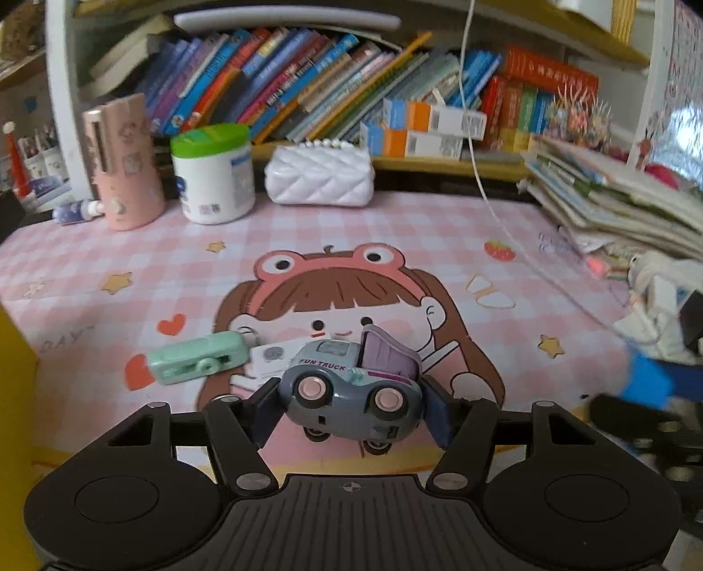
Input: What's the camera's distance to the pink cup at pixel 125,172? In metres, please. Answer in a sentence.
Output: The distance between the lens and the pink cup at pixel 125,172 is 0.309 m.
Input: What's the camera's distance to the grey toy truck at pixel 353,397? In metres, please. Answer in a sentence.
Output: The distance between the lens and the grey toy truck at pixel 353,397 is 0.122 m.
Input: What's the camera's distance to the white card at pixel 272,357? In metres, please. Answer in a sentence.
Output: The distance between the lens and the white card at pixel 272,357 is 0.206 m.
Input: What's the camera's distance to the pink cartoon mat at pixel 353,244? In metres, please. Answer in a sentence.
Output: The distance between the lens and the pink cartoon mat at pixel 353,244 is 0.339 m.
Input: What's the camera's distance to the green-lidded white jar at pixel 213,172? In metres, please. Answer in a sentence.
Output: The distance between the lens and the green-lidded white jar at pixel 213,172 is 0.317 m.
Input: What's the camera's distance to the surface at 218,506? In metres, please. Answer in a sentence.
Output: The distance between the lens and the surface at 218,506 is 0.049 m.
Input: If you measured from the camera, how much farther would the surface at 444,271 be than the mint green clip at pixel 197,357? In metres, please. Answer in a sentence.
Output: The additional distance from the camera to the surface at 444,271, beyond the mint green clip at pixel 197,357, is 0.120 m.
